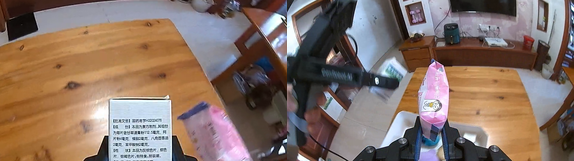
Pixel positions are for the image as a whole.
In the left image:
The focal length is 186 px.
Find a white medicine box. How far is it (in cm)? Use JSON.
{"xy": [140, 149], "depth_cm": 9.1}
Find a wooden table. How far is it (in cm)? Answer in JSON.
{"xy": [78, 86], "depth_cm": 42.8}
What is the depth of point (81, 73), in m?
0.45
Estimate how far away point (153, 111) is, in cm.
9.7
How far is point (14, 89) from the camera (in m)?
0.37
